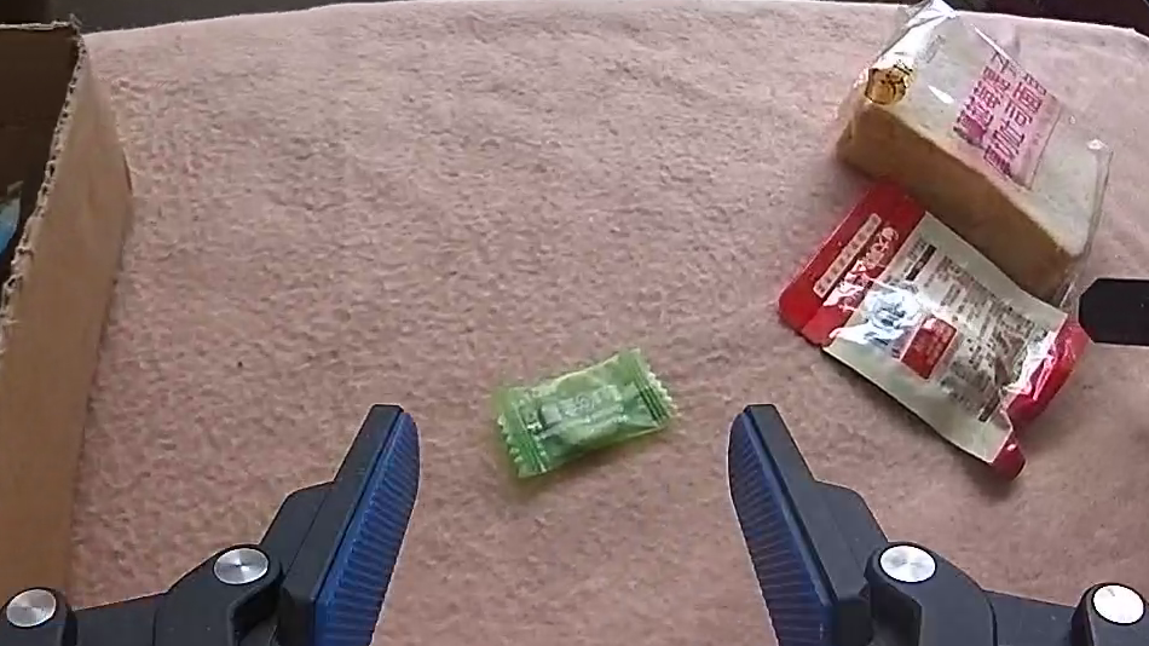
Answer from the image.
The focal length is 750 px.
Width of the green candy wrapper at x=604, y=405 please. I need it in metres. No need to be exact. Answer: 0.02 metres
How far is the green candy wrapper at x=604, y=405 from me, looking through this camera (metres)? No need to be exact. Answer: 0.19 metres
